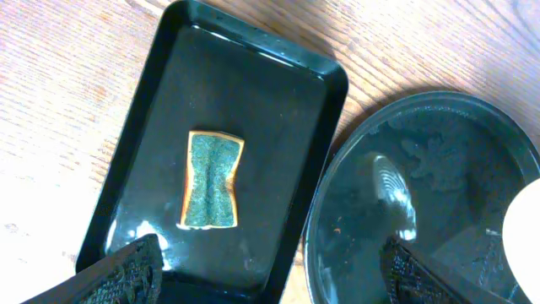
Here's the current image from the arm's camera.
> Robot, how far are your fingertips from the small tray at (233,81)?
about 22.6 centimetres
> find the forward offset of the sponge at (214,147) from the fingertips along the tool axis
about 16.9 centimetres
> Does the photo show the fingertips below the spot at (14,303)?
no
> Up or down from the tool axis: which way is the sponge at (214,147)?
down
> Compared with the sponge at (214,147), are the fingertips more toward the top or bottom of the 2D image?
bottom
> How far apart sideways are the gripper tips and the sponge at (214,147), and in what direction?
5.5 centimetres to the left
